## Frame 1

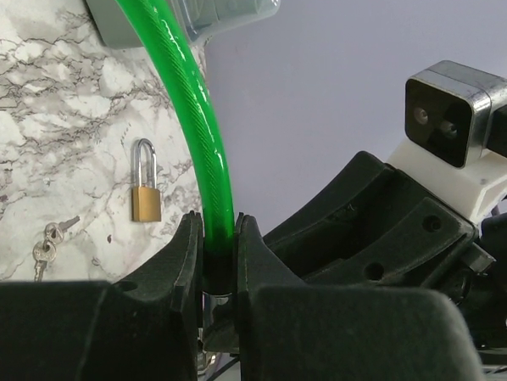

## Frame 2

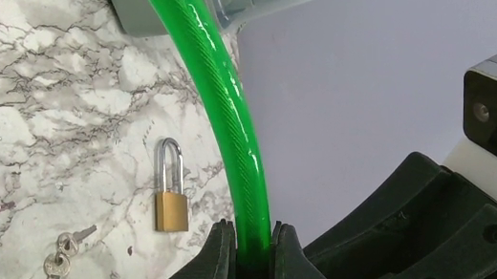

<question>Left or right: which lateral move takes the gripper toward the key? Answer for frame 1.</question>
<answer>Left.</answer>
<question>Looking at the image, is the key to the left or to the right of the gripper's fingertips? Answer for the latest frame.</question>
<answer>Left.</answer>
